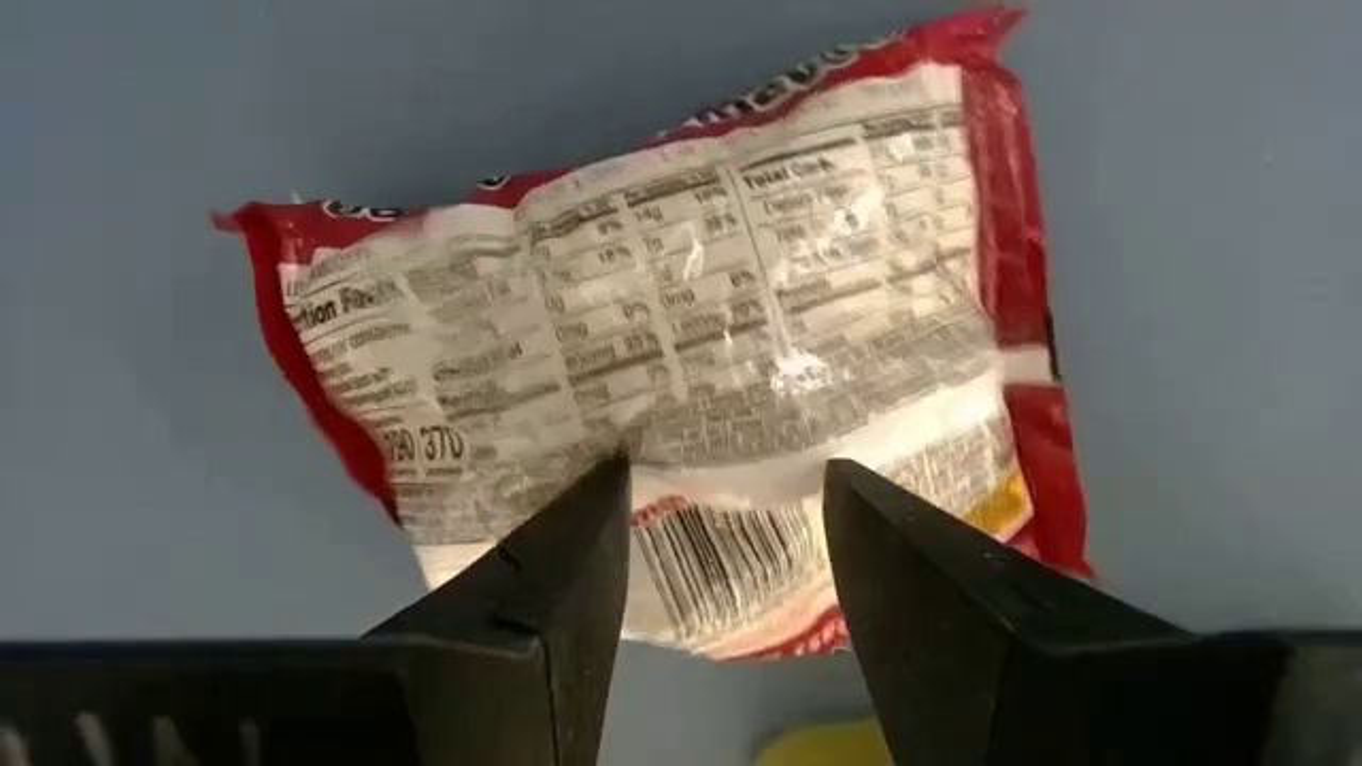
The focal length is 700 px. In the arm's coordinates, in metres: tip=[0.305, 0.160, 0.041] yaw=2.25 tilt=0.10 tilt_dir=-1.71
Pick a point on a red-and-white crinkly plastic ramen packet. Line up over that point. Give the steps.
Red-and-white crinkly plastic ramen packet: pixel (682, 362)
Spot straight below the gripper: (741, 498)
Offset right in the image ≈ -0.009 m
Offset up in the image ≈ 0.022 m
Image right, in the arm's axes = (cos(yaw), sin(yaw)) = (cos(2.25), sin(2.25)) = (-0.628, 0.778)
Image up, in the arm's axes = (-sin(yaw), cos(yaw)) = (-0.778, -0.628)
Move = offset right * image right + offset up * image up = -0.009 * (-0.628, 0.778) + 0.022 * (-0.778, -0.628) = (-0.011, -0.021) m
New position = tip + move = (0.305, 0.160) + (-0.011, -0.021) = (0.294, 0.139) m
Length of the move = sqrt((-0.011)^2 + (-0.021)^2) = 0.024 m
Already lined up (within 0.02 m)? 0.024 >= 0.02, so no
